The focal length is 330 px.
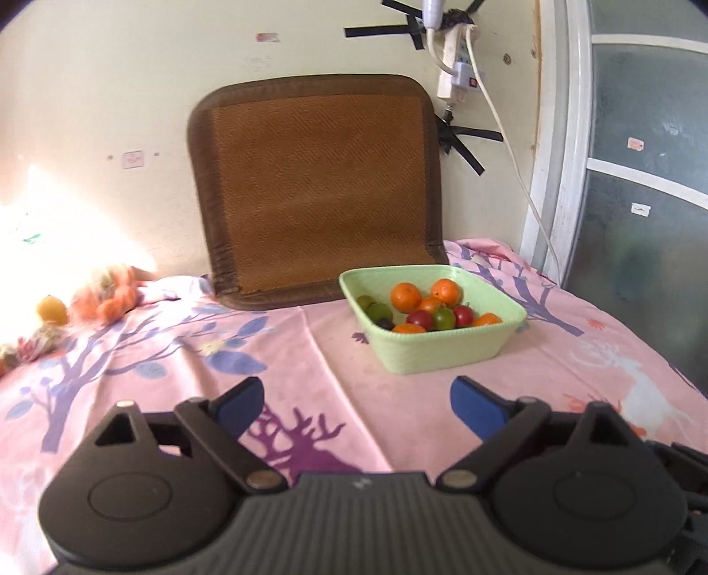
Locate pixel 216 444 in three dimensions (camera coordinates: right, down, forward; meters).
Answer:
(-0.036, 0.035, 0.070)

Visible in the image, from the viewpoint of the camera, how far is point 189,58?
1.050ft

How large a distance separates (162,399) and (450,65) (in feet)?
1.944

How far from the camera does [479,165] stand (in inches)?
22.13

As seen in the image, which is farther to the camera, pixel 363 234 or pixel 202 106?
pixel 363 234

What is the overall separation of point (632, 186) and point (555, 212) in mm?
211

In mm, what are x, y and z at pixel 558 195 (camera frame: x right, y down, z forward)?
(424, -236, 595)

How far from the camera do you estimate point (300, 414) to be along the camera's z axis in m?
0.252

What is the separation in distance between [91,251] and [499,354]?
584mm

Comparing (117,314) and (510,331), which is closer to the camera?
(510,331)

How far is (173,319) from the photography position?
0.383 metres

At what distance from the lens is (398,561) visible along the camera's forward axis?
0.038 meters

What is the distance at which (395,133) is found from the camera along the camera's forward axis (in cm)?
46.5

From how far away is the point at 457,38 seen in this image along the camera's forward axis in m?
0.388

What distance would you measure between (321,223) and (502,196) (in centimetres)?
38.8

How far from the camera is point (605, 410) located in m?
0.074

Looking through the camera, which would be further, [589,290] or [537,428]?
[589,290]

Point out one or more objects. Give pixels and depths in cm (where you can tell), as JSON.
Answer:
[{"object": "light green square bowl", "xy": [443, 354], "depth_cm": 29.4}, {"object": "brown woven mat", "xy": [319, 190], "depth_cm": 46.8}, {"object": "frosted glass door", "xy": [642, 177]}]
